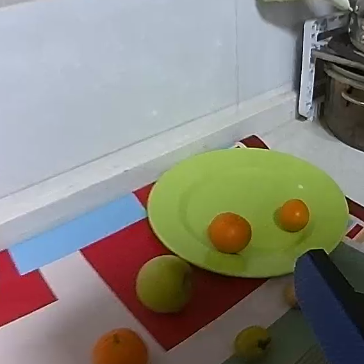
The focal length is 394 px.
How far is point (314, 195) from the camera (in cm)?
42.1
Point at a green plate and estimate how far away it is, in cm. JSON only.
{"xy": [251, 176], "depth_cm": 47.2}
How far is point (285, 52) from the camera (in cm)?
57.4
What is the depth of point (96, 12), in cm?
37.7
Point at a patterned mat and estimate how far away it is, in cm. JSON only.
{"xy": [47, 349], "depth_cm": 29.1}
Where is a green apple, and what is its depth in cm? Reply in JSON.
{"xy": [163, 283], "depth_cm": 30.2}
